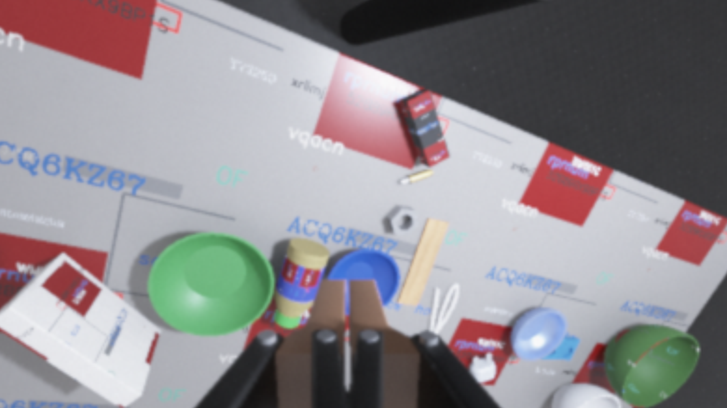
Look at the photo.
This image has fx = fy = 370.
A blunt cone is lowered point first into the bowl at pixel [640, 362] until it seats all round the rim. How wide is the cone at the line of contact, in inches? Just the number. 5.6
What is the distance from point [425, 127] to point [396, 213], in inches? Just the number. 4.0
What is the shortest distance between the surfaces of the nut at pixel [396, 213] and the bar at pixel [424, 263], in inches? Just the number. 0.7
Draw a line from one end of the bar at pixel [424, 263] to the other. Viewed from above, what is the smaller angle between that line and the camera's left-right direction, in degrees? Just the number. 73
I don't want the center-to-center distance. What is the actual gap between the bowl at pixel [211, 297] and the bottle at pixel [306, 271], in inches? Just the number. 0.3
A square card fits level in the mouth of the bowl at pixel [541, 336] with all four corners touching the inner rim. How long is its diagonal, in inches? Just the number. 3.2
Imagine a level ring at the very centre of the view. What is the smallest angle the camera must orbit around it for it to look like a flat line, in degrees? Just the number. 64
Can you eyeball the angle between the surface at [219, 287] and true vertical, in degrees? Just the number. 89
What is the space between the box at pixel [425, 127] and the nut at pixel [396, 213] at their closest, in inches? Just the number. 2.1
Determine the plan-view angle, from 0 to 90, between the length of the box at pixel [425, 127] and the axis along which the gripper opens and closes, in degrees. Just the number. 66
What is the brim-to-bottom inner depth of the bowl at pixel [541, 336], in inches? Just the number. 0.9
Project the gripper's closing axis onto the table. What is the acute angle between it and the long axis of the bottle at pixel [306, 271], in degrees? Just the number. 71
